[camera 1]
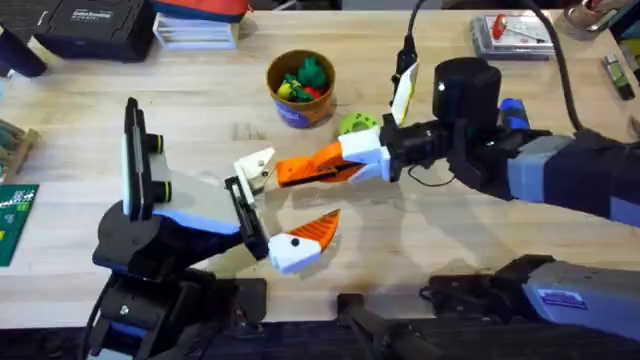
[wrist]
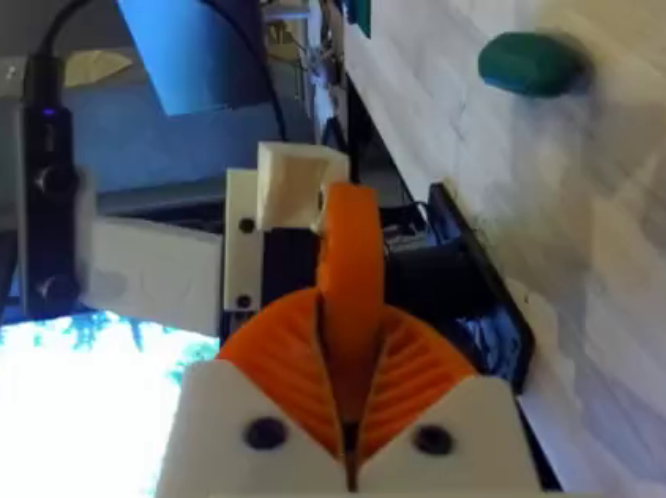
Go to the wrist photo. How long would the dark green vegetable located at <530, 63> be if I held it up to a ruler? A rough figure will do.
6 centimetres.
